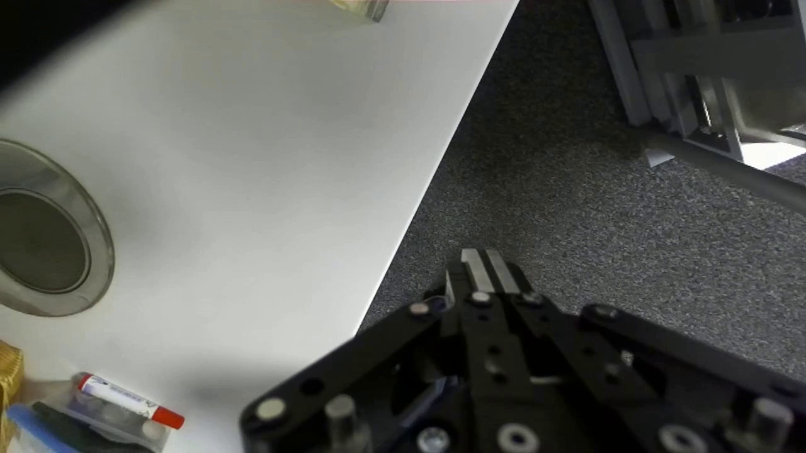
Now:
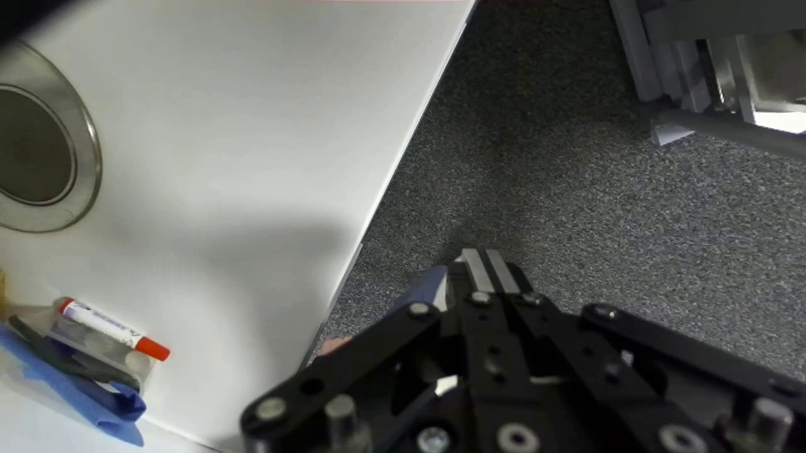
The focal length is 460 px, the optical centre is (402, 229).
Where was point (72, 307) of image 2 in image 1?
[90, 383]
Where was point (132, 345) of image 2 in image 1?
[149, 416]
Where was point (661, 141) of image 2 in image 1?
[651, 162]
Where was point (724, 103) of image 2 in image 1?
[711, 127]
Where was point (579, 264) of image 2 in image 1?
[574, 279]
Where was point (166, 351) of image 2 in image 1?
[181, 419]
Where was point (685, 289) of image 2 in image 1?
[678, 300]
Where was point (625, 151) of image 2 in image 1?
[617, 171]
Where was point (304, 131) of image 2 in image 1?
[307, 225]
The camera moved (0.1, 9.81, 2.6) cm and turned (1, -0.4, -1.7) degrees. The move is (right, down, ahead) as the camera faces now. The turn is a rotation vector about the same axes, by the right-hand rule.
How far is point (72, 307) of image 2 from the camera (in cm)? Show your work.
Same point in image 1: (90, 383)
Lens distortion: small
Without the rotation = (90, 383) rotated by (-1, 0.4, 1.7) degrees = (88, 382)
Parallax in y = 382 - 307 = 75 px
Pixels from centre = 382 - 229 = 153 px
Depth = (focal length · move down - pixels from centre · move ahead) / parallax = (460 · 9.81 - 153 · 2.6) / 75 = (4512.6 - 397.8) / 75 = 4114.8 / 75 = 54.9 cm
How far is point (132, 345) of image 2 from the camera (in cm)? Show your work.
Same point in image 1: (149, 416)
Lens distortion: small
Without the rotation = (149, 416) rotated by (-1, 0.4, 1.7) degrees = (146, 417)
Parallax in y = 417 - 345 = 72 px
Pixels from centre = 417 - 229 = 188 px
Depth = (focal length · move down - pixels from centre · move ahead) / parallax = (460 · 9.81 - 188 · 2.6) / 72 = (4512.6 - 488.8) / 72 = 4023.8 / 72 = 55.9 cm
